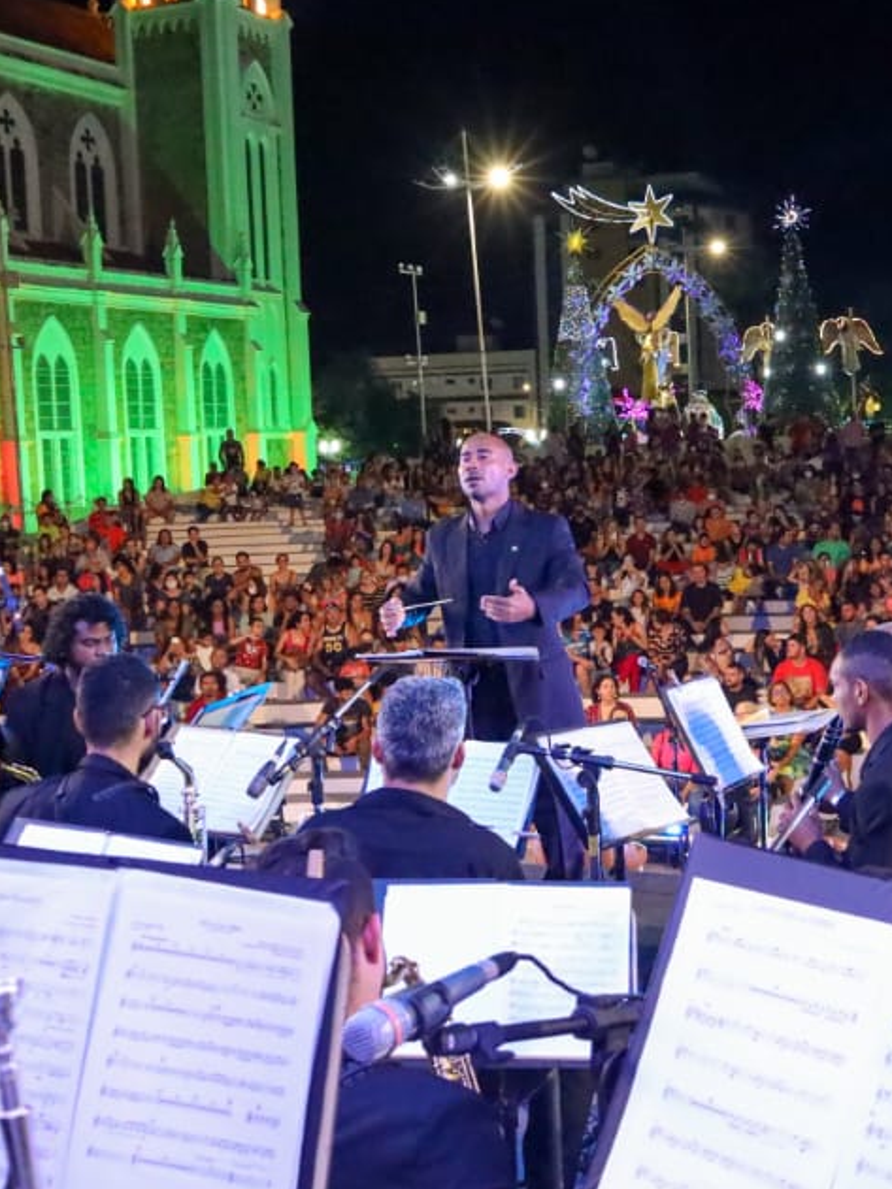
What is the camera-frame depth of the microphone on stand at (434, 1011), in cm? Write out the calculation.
Edges: (342, 1050), (520, 956)
True size across the line of sight ≈ 28.1 cm
Size in the image = √((520 - 342)² + (1050 - 956)²) = 201 px
Focal length ≈ 1690 px
Depth = focal length · true size / size in the image = 1690 · 28.1 / 201 = 236.3 cm
